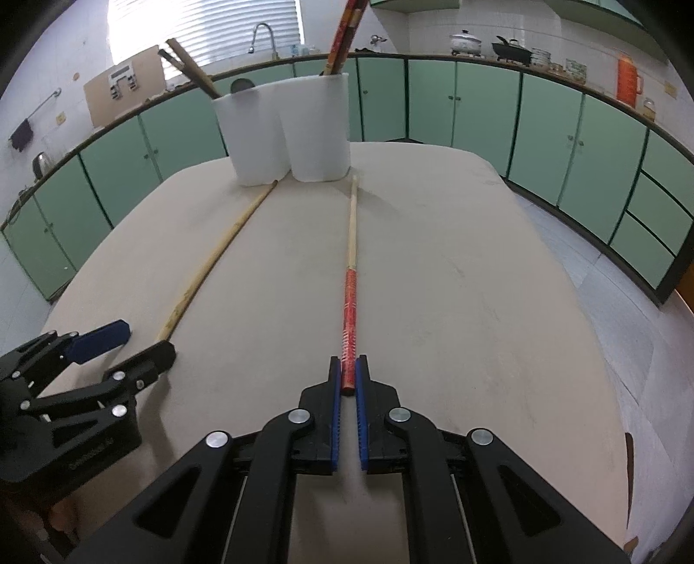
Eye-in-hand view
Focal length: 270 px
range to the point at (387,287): 6.3 in
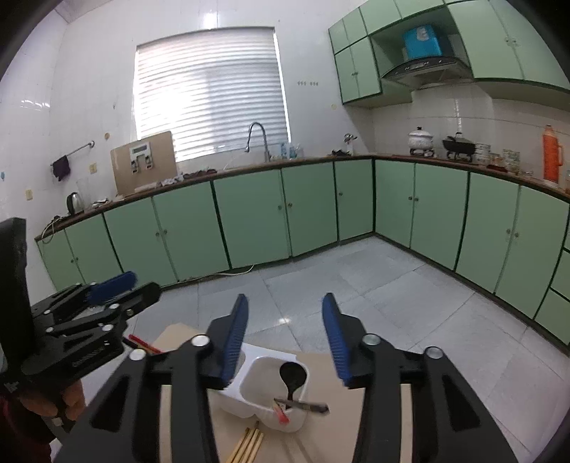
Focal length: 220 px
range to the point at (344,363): 2.9 in
